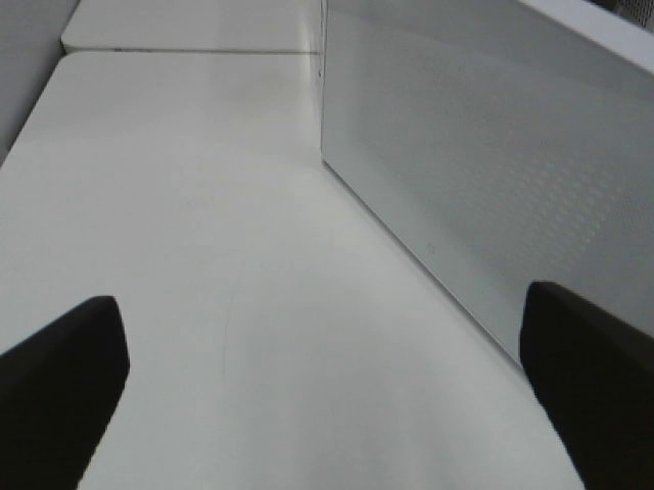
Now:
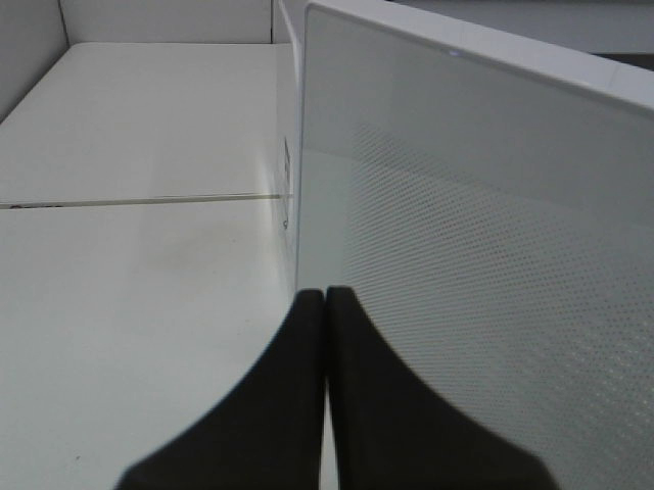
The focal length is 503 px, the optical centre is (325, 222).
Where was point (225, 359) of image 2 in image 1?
[274, 161]
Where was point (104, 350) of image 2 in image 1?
[195, 150]
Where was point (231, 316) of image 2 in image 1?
[278, 136]
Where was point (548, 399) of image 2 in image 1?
[451, 157]
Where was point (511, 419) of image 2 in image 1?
[435, 174]
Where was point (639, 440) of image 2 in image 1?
[486, 170]
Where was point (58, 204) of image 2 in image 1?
[148, 50]
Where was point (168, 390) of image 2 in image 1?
[238, 175]
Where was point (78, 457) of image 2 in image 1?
[186, 204]
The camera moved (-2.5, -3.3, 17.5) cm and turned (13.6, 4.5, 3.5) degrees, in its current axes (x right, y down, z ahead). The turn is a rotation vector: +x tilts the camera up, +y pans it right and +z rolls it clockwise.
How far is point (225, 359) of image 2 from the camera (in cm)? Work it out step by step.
Same point in image 1: (274, 161)
Lens distortion: small
With the camera's turn undone = (274, 161) rotated by (-13.6, -4.5, -3.5) degrees = (234, 285)
Disparity in y = 285 - 359 = -74 px
Pixels from centre = 285 - 222 = 63 px
Depth = (focal length * move down - pixels from centre * move ahead) / disparity = (503 * (-3.3) - 63 * 17.5) / (-74) = (-1659.9 - 1102.5) / (-74) = -2762.4 / (-74) = 37.3 cm
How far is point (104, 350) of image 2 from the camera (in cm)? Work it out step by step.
Same point in image 1: (195, 150)
Lens distortion: small
With the camera's turn undone = (195, 150) rotated by (-13.6, -4.5, -3.5) degrees = (152, 279)
Disparity in y = 279 - 350 = -71 px
Pixels from centre = 279 - 222 = 57 px
Depth = (focal length * move down - pixels from centre * move ahead) / disparity = (503 * (-3.3) - 57 * 17.5) / (-71) = (-1659.9 - 997.5) / (-71) = -2657.4 / (-71) = 37.4 cm
